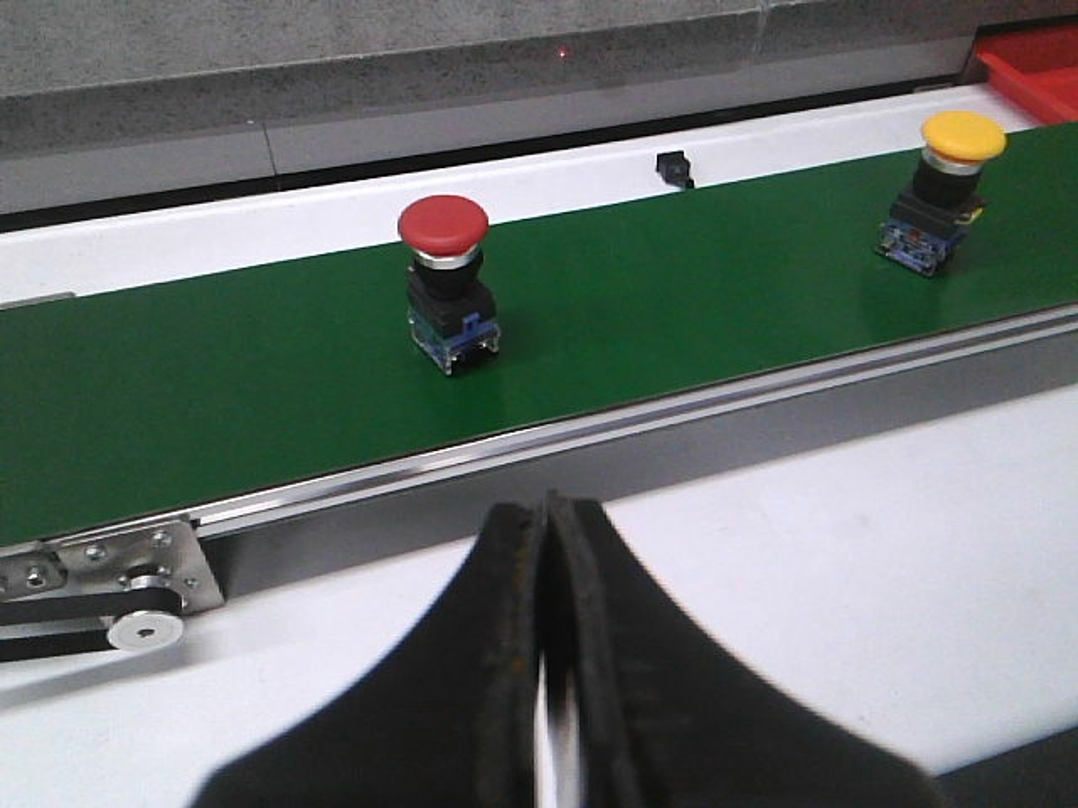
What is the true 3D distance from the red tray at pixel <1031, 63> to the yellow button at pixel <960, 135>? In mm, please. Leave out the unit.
452

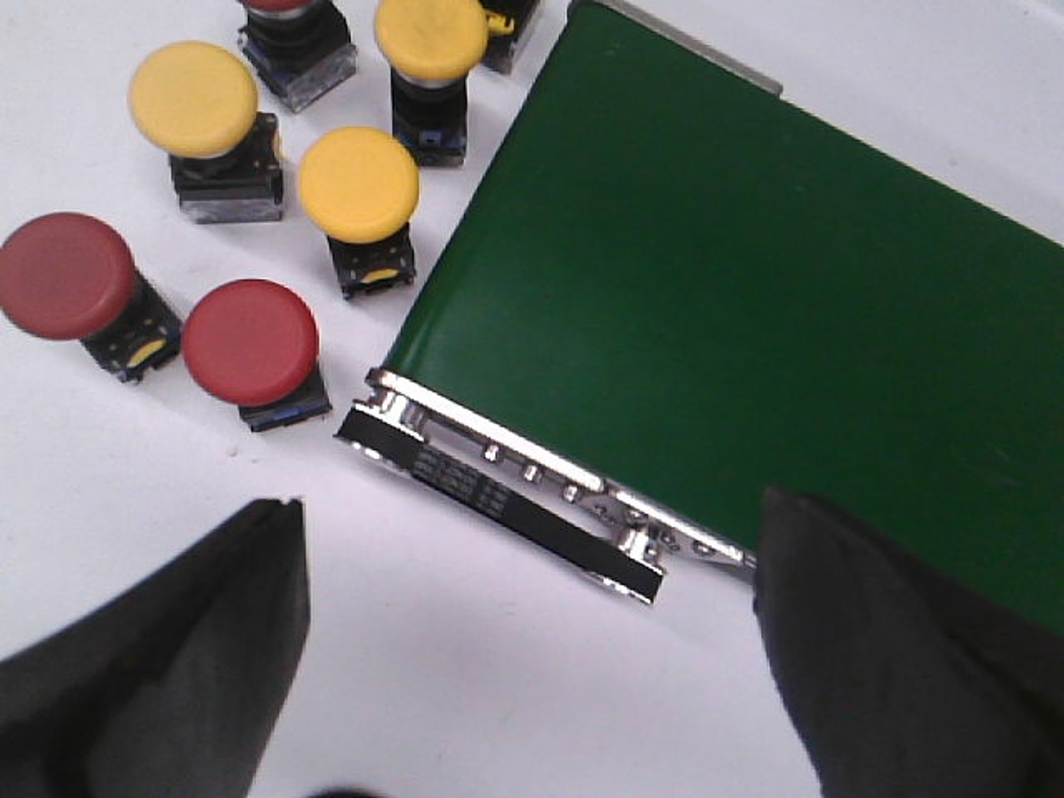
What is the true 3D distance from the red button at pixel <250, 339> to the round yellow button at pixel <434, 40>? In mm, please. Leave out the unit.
116

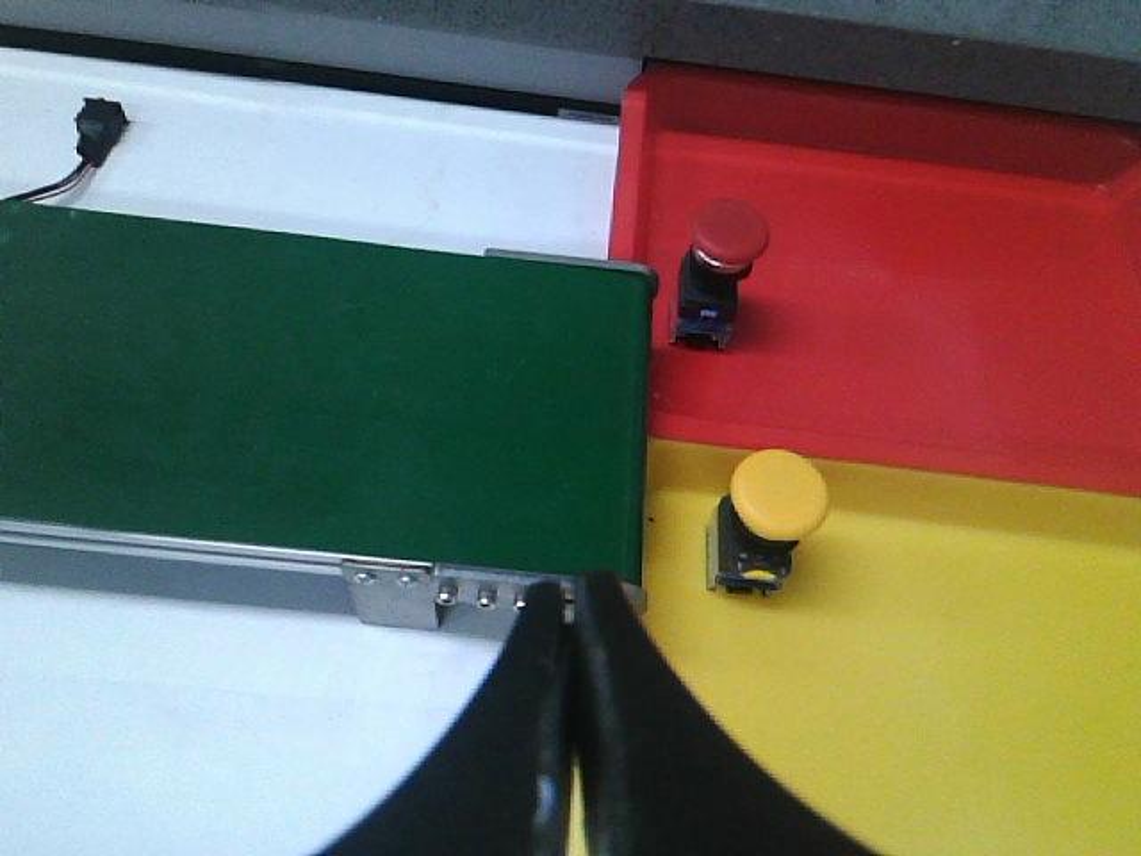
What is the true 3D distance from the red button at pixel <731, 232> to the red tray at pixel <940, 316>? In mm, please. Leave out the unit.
154

